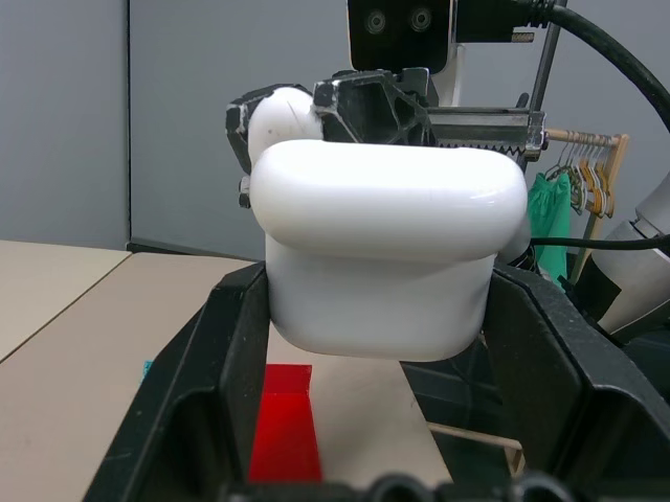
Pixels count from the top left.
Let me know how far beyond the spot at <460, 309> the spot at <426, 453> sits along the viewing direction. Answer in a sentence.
Taking the spot at <460, 309> as the reference, the spot at <426, 453> is farther away by 0.210 metres.
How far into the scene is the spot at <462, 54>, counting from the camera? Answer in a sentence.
The image puts the spot at <462, 54> at a depth of 0.166 metres.
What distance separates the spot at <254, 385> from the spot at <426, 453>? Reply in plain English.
Straight-line distance, the spot at <254, 385> to the spot at <426, 453>: 0.261 metres.
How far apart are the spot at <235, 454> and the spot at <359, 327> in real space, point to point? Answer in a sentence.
The direct distance between the spot at <235, 454> and the spot at <359, 327> works out to 0.036 metres.
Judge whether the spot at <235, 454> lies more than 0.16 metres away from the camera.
no
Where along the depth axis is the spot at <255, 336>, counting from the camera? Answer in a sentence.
The distance between the lens and the spot at <255, 336> is 0.083 metres.
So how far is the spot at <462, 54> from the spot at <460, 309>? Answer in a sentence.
The distance from the spot at <462, 54> to the spot at <460, 309> is 0.125 metres.
